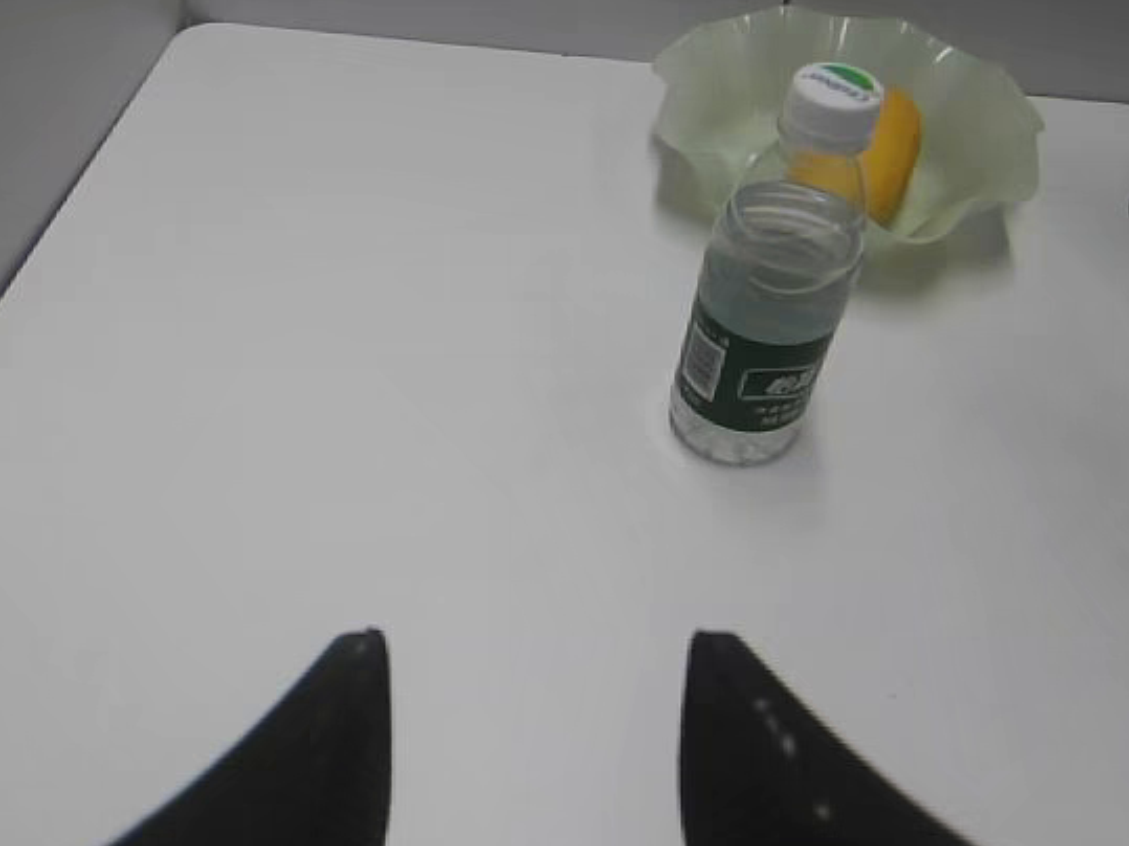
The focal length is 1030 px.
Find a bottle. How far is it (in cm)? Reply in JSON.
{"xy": [788, 237], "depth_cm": 37.2}
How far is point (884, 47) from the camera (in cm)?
61.9
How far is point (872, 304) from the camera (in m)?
0.533
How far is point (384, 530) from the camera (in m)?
0.424
